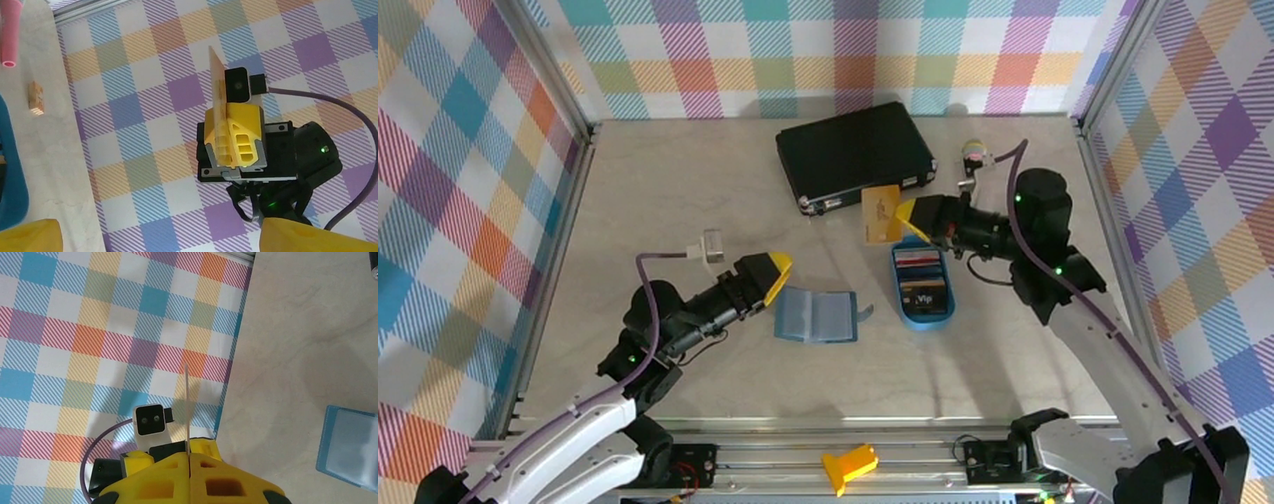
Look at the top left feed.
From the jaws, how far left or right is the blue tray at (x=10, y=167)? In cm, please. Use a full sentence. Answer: Centering the tool tip on the blue tray at (x=10, y=167) calls for a sideways translation of 20.4 cm left.
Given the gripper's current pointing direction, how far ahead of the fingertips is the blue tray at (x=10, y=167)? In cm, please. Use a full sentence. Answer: The axial distance from the jaws to the blue tray at (x=10, y=167) is 26.6 cm.
